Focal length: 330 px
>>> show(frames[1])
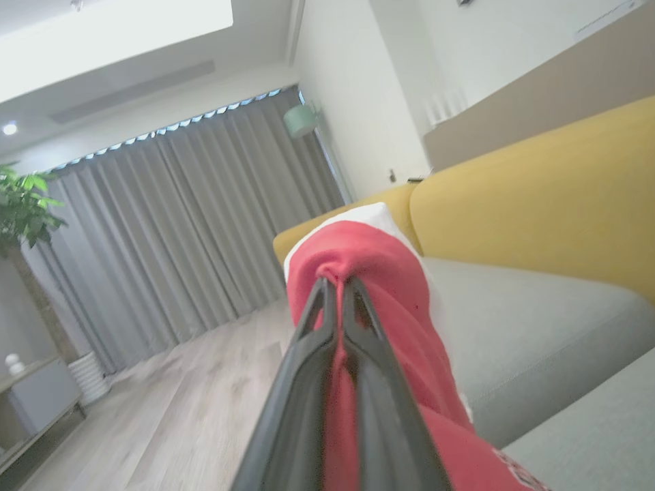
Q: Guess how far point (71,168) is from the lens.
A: ~316 centimeters
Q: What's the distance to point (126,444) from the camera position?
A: ~163 centimeters
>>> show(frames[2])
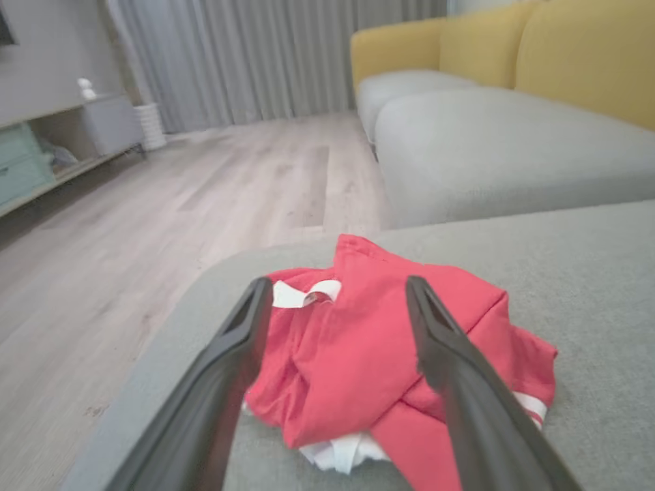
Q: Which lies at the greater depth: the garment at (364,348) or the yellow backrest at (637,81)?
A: The yellow backrest
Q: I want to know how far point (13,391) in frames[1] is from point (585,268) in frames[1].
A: ~266 centimeters
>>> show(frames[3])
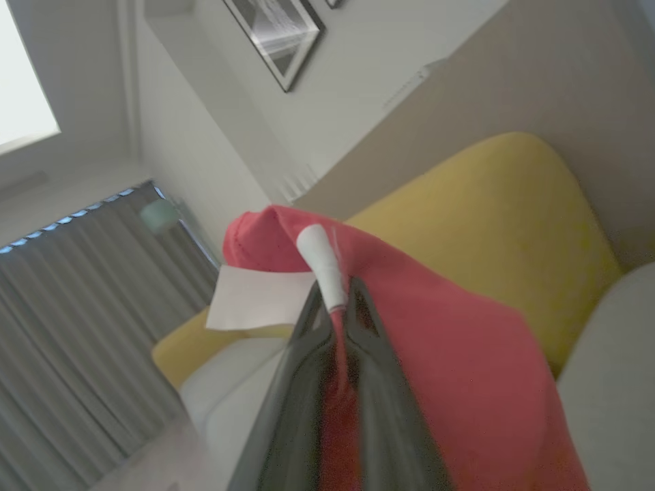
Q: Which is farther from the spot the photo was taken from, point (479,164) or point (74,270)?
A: Point (74,270)
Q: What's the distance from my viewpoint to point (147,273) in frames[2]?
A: ~115 centimeters
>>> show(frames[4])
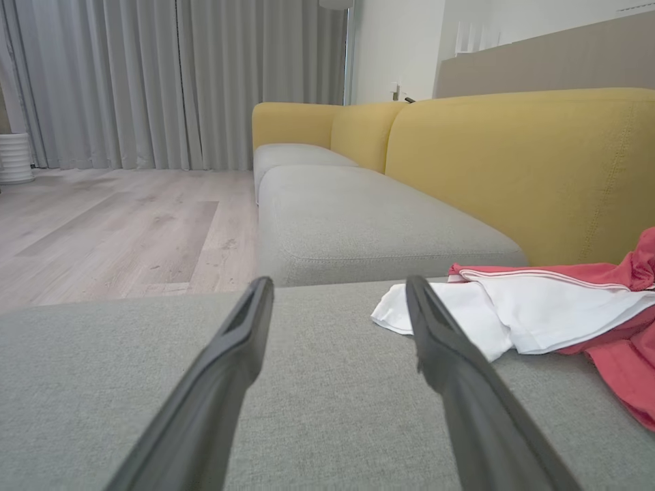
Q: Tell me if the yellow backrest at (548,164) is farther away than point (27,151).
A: No
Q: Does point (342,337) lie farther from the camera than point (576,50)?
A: No
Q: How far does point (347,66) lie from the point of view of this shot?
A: ~325 centimeters
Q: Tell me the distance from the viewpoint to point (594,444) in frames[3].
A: ~32 centimeters
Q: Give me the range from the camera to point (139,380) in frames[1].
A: ~265 centimeters
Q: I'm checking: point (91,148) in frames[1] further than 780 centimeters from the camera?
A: No
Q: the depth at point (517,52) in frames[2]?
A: ~138 centimeters
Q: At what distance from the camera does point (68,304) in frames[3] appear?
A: ~281 centimeters
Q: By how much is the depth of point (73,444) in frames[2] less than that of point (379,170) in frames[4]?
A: 105 centimeters
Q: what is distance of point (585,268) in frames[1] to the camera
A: ~79 centimeters
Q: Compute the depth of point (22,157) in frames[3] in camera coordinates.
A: ~239 centimeters
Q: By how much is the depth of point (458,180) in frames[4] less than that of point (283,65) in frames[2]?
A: 219 centimeters
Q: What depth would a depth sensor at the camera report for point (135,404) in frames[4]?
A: ~23 centimeters
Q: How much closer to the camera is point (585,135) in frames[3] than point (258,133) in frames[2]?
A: 228 centimeters
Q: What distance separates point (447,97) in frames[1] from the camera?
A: ~178 centimeters
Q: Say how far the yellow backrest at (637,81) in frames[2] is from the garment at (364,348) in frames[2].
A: ~108 centimeters
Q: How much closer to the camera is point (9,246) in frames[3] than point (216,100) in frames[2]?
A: 68 centimeters
